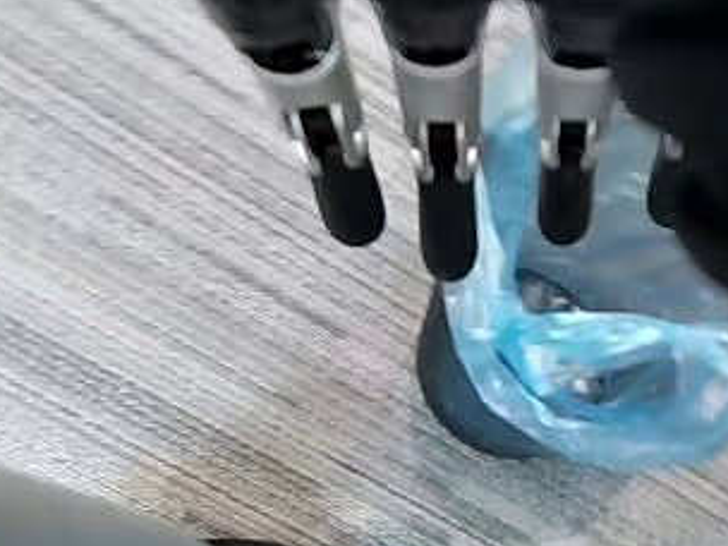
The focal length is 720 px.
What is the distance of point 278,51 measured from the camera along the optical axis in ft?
0.393

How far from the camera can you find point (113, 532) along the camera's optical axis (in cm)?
15.7

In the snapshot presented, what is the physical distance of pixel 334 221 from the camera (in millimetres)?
182

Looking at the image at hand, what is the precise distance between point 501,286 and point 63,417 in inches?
14.26

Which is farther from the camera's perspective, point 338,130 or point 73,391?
point 73,391

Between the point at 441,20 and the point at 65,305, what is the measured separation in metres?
0.522

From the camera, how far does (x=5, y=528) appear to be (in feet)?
0.447

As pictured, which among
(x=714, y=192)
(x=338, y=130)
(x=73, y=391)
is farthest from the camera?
(x=73, y=391)

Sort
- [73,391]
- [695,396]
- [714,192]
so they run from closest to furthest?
[714,192], [695,396], [73,391]

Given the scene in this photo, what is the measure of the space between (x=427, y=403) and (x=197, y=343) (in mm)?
179

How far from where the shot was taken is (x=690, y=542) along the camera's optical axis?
1.855 feet

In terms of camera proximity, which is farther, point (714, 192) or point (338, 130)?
point (338, 130)

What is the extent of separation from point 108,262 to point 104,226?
29 millimetres

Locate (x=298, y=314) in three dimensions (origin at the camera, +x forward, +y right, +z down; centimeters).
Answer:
(60.1, -5.0, 3.4)

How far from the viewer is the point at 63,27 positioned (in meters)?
0.667

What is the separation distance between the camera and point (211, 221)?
2.036ft

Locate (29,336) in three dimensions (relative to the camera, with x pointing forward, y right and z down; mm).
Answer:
(572, -228, 49)

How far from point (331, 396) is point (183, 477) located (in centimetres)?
12.0

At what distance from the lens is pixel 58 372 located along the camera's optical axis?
564 millimetres

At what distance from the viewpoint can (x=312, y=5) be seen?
0.102m

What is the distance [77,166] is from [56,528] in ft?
1.695

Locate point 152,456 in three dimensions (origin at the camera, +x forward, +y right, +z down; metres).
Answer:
(0.549, -0.148, 0.133)

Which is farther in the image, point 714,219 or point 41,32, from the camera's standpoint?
point 41,32
